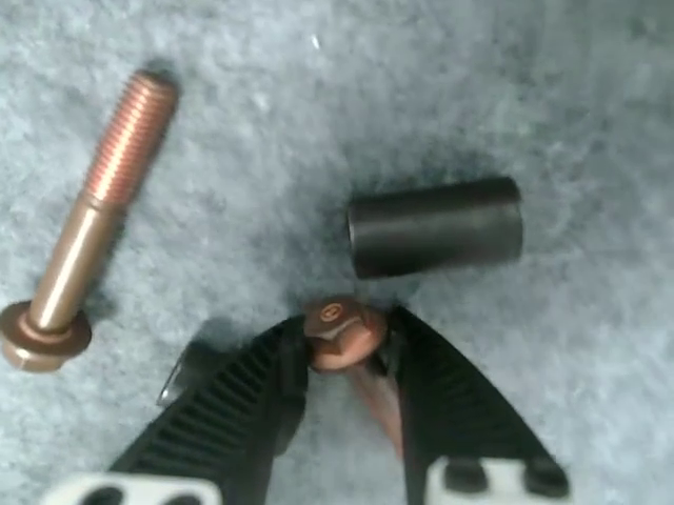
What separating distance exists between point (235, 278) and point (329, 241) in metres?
0.025

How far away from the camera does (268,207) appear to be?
4.28 inches

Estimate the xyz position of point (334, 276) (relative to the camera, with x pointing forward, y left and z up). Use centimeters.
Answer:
(11.6, 0.0, -0.6)

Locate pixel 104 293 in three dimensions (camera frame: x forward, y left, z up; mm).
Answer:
(119, 58, -10)

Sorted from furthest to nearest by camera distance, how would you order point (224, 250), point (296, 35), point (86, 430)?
point (86, 430) → point (224, 250) → point (296, 35)

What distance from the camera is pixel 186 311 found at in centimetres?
12.1

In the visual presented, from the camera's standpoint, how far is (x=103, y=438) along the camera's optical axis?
0.141 m

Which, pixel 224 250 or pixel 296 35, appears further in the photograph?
pixel 224 250

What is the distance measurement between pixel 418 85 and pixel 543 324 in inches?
2.68

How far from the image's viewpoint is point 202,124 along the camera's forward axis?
101mm

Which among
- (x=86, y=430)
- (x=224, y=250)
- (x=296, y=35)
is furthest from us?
(x=86, y=430)

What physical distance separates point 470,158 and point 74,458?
0.469ft

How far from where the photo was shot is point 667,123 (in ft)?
0.325

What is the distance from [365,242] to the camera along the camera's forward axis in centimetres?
9.5

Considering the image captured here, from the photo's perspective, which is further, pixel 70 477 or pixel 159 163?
pixel 70 477

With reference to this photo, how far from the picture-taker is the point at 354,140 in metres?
0.102

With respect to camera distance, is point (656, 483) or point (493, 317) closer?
point (493, 317)

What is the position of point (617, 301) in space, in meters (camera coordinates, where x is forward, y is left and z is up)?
(0.118, -0.070, -0.012)

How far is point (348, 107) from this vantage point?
0.099 meters

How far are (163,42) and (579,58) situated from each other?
0.269 feet

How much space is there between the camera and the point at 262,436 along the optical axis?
0.311 ft

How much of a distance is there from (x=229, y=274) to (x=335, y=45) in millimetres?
58

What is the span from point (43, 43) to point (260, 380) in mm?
81
